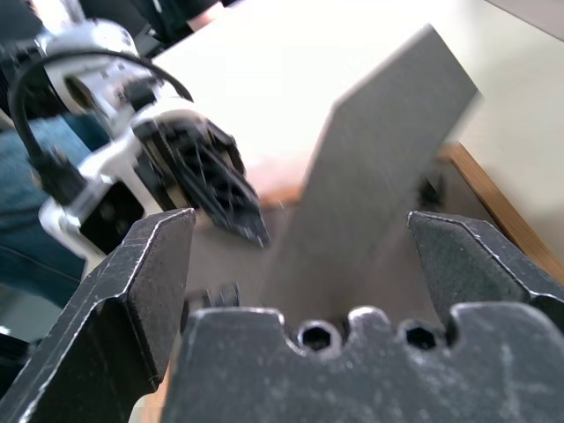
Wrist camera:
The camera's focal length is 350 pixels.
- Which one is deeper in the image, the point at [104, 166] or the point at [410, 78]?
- the point at [104, 166]
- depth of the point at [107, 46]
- roughly 249 millimetres
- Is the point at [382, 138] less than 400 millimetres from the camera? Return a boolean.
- true
